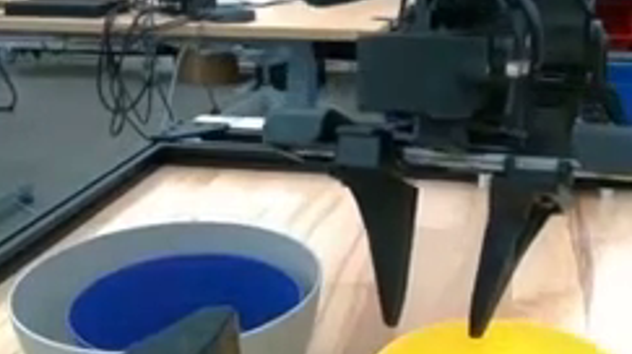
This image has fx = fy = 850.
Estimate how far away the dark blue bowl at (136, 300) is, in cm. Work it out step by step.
Actual size ≈ 12.3 cm
Edge pixels: (67, 315), (294, 281)
Size in the image = sqrt((294 - 67)^2 + (315 - 281)^2) = 230 px
Depth = focal length * actual size / size in the image = 850 * 12.3 / 230 = 45.5 cm
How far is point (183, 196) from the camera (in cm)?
72.6
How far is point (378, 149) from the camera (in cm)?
38.0
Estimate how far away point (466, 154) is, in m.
0.38
